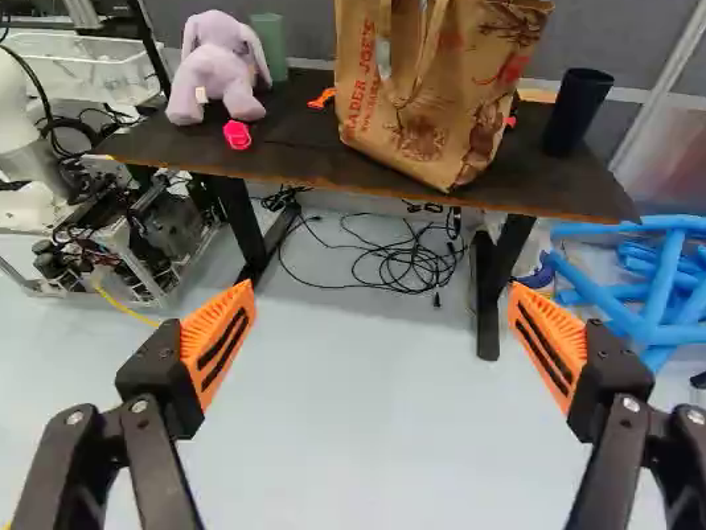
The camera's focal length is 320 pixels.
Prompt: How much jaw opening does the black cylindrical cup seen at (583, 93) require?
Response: ~78 millimetres.

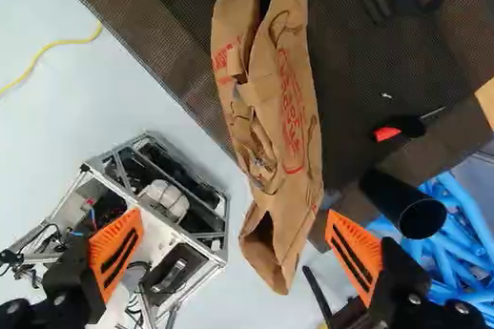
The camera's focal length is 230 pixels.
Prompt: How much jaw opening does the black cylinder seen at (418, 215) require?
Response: ~78 millimetres.

